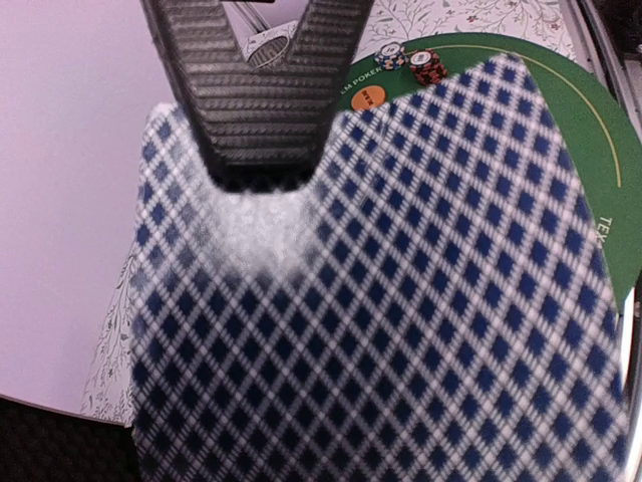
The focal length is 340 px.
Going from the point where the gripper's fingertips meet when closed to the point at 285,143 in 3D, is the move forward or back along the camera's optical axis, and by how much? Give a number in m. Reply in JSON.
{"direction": "back", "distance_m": 0.051}

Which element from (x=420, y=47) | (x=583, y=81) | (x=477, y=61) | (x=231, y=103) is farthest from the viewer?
(x=420, y=47)

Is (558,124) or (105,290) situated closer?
(558,124)

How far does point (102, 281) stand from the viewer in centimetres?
54.6

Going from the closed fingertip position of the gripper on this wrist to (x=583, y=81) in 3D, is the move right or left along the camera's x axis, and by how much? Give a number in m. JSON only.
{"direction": "right", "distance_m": 0.301}

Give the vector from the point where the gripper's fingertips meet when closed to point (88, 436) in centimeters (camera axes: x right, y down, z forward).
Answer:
(-27.8, 18.9, 20.6)

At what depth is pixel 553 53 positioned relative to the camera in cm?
31.5

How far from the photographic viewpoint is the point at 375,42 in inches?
19.20

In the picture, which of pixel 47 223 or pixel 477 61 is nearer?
pixel 477 61

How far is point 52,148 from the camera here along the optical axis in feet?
1.463

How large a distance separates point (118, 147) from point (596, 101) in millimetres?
733

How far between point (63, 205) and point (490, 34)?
0.721 m

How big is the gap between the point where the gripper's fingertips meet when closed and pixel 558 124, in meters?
0.355

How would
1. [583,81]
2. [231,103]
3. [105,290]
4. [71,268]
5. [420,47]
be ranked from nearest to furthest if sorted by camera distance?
[231,103] → [583,81] → [420,47] → [71,268] → [105,290]

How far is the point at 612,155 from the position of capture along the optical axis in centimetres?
24.0

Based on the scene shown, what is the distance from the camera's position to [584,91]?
277 mm

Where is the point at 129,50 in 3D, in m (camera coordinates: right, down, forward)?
(-0.369, -0.363, 0.531)

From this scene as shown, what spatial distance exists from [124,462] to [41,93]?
57.6 centimetres

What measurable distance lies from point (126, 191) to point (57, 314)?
0.869 feet

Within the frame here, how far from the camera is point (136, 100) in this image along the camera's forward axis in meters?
0.568

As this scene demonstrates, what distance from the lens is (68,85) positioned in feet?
1.471

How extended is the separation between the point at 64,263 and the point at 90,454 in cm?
33.9

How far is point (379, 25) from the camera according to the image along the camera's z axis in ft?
1.665

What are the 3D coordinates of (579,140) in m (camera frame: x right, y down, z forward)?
(0.261, -0.096, 0.264)

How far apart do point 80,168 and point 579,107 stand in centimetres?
73.3

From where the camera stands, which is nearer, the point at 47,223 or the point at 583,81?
the point at 583,81

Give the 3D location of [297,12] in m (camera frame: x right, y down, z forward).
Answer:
(-0.051, -0.540, 0.704)
